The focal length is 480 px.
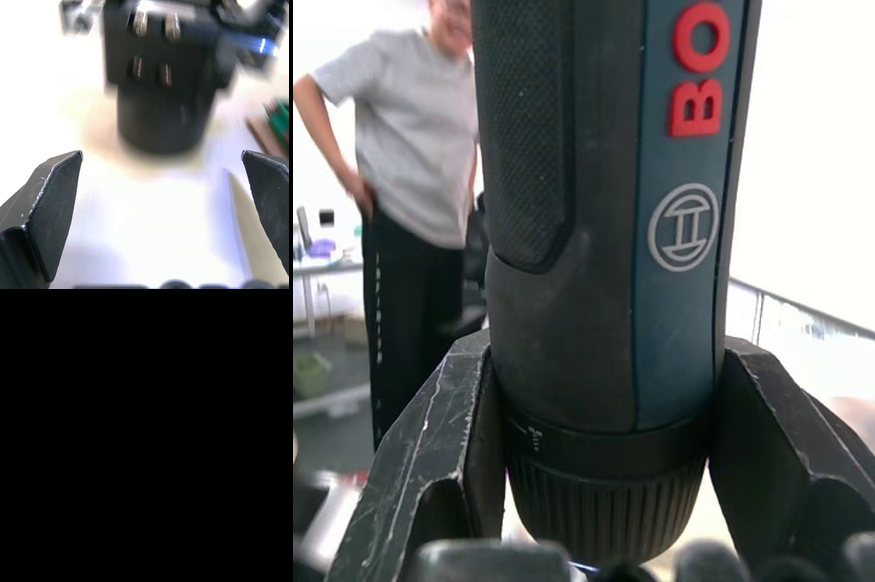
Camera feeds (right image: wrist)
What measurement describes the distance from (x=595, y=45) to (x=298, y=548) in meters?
0.348

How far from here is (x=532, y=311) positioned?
0.065m

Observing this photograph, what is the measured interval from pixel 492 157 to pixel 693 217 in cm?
2.7

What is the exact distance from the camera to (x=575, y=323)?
0.063 m

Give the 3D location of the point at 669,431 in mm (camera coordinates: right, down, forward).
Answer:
(13, 21, 73)

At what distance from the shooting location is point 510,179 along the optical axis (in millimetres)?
61

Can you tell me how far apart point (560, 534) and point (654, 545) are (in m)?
0.017

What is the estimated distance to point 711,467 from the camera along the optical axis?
0.277ft

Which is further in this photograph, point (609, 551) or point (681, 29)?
point (609, 551)

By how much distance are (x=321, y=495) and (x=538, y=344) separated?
32.9 cm

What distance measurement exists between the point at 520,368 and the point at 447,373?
0.011m

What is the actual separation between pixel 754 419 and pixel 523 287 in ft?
0.124

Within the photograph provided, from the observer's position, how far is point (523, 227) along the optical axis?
62 mm

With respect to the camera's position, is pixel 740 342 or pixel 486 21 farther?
pixel 740 342

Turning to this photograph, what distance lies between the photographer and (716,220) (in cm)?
6.3

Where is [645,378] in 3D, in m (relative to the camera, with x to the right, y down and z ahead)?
(0.009, 0.012, 0.067)

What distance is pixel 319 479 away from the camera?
32.2 cm

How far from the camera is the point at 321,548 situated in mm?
291

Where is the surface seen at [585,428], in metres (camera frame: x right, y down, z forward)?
(0.000, 0.020, 0.070)

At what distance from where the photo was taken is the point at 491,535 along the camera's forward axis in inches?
2.52
